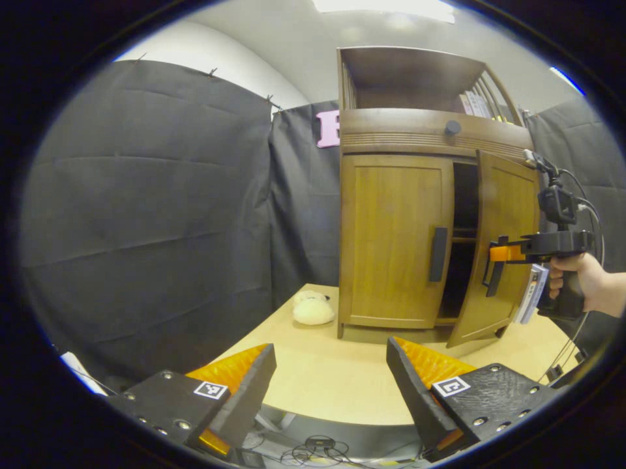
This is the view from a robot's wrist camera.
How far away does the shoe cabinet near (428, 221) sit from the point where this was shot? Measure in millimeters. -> ~375 mm
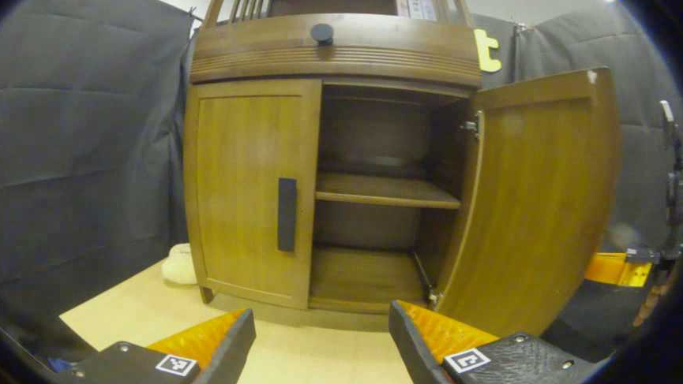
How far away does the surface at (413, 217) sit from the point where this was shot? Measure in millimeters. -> ~724 mm
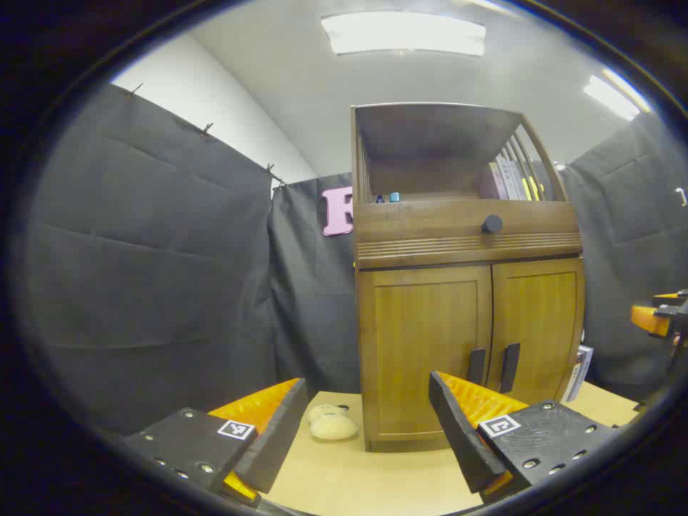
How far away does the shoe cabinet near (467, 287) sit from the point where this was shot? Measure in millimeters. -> ~368 mm
